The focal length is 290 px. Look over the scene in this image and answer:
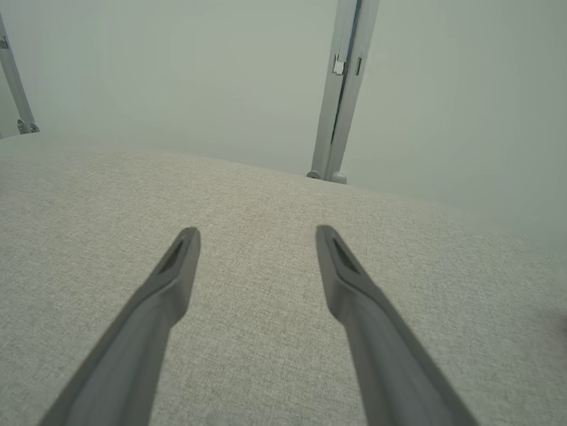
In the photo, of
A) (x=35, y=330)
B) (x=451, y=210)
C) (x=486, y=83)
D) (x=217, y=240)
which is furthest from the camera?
(x=486, y=83)

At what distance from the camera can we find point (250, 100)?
71.1cm

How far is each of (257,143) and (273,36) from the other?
24.6cm

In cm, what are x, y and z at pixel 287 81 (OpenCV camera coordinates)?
(0.8, -30.0, 67.1)

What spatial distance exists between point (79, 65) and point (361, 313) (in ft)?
3.319

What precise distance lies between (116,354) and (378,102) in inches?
27.68

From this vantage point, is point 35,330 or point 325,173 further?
point 325,173

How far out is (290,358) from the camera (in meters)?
0.193

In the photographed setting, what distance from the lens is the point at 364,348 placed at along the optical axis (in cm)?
7.1

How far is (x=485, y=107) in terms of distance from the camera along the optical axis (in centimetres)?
61.9

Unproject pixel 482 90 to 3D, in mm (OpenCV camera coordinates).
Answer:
(386, -238, 605)

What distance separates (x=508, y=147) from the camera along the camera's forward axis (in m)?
0.646

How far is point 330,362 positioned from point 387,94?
0.602 m

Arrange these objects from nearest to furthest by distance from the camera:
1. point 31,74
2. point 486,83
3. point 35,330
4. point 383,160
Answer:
point 35,330 < point 486,83 < point 383,160 < point 31,74

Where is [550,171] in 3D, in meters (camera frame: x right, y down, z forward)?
(0.549, -0.085, 0.649)

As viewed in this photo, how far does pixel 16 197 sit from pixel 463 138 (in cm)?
79.1

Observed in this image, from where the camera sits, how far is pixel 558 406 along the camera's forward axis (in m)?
0.194

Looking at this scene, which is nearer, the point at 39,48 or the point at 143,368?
the point at 143,368

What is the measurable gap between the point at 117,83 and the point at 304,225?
29.88 inches

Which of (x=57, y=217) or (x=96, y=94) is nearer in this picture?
(x=57, y=217)

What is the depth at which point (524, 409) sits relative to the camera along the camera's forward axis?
0.190 meters

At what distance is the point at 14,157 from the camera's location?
0.391m

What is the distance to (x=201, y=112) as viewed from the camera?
0.753 m
